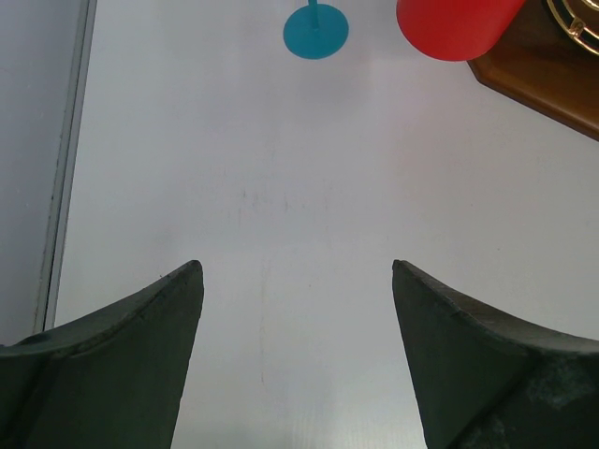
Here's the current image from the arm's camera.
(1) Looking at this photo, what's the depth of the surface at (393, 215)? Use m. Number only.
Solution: 0.359
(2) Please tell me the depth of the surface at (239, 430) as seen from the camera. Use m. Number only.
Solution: 0.332
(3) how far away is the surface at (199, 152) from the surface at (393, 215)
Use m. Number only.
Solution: 0.220
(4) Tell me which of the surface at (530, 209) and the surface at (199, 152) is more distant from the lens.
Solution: surface at (199, 152)
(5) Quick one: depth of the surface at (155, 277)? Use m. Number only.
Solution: 0.376
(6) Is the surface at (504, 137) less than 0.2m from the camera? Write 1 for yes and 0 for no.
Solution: 0
